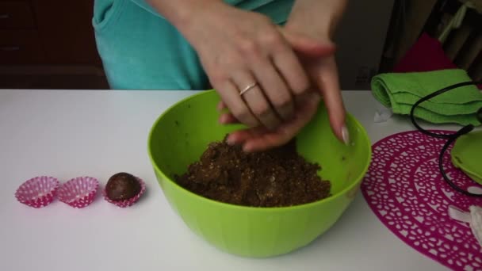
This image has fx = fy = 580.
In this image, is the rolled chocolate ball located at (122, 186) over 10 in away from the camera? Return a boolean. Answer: True
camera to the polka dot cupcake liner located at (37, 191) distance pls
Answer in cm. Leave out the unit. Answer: 68.3
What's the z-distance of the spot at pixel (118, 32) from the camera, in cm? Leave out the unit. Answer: 88.0
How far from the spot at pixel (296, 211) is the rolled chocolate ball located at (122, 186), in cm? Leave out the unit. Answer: 22.3
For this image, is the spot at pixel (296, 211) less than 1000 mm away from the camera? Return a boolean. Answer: True
